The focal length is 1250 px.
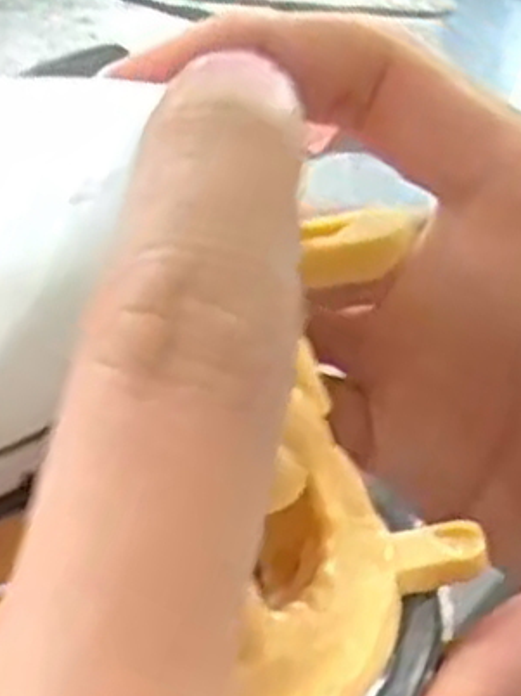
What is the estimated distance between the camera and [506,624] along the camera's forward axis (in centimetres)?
15.0

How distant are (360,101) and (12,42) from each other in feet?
0.93

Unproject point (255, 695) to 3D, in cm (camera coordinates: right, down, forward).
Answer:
(-0.1, 3.6, 13.2)

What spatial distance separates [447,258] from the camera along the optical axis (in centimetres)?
19.4

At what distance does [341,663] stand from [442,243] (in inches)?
3.06

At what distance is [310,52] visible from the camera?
18.6 cm

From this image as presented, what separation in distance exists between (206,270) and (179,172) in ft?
0.04

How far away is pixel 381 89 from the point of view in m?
0.19

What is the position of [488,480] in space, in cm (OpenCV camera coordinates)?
(3.8, 2.2, 21.2)

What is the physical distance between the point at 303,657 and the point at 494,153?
0.08 m

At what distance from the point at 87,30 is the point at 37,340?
370mm

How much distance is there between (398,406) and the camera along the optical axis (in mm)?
212

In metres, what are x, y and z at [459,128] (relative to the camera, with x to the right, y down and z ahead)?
(0.029, -0.032, 0.185)

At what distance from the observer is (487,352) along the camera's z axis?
0.20 meters

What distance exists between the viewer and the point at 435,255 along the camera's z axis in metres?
0.20

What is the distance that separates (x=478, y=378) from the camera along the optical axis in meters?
0.20

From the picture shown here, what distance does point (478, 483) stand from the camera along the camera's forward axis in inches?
8.37
